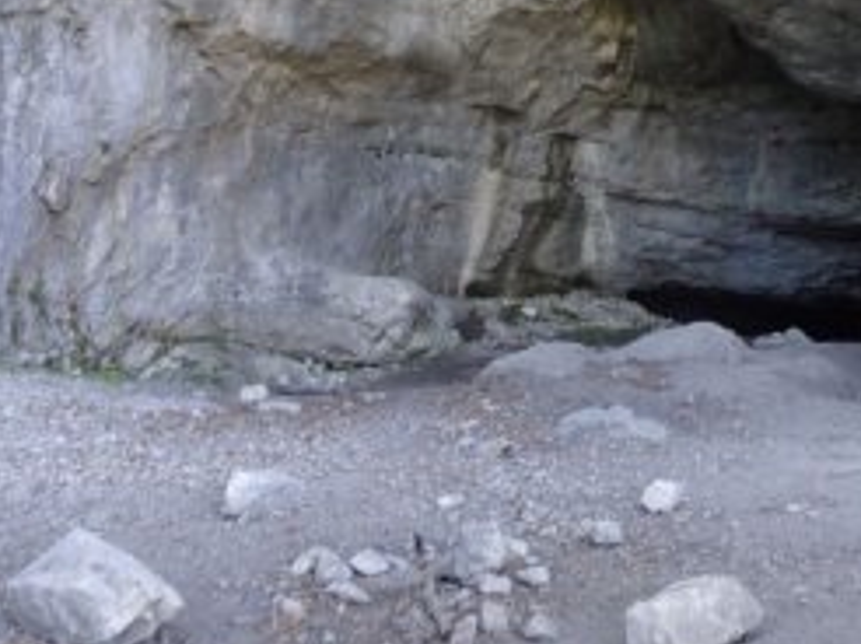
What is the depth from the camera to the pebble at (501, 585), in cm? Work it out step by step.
Opposite edges: (477, 582), (520, 585)
Real size across the view ≈ 13.6 cm
Size in pixels = √((520 − 477)² + (585 − 582)²) = 43 px
Focal length ≈ 1310 px
Distance from the camera = focal length × real size / size in pixels = 1310 × 13.6 / 43 = 414.3 cm
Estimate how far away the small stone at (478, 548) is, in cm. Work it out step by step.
Opposite edges: (470, 521), (470, 583)
Real size across the view ≈ 20.1 cm
Size in pixels = 583 − 521 = 62 px
Distance from the camera = focal length × real size / size in pixels = 1310 × 20.1 / 62 = 424.7 cm
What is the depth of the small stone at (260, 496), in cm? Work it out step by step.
Opposite edges: (222, 492), (298, 492)
Real size across the view ≈ 29.3 cm
Size in pixels = 298 − 222 = 76 px
Distance from the camera = focal length × real size / size in pixels = 1310 × 29.3 / 76 = 505.0 cm
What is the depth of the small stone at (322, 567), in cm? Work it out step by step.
Opposite edges: (294, 559), (354, 575)
Real size across the view ≈ 20.5 cm
Size in pixels = √((354 − 294)² + (575 − 559)²) = 62 px
Distance from the camera = focal length × real size / size in pixels = 1310 × 20.5 / 62 = 433.1 cm
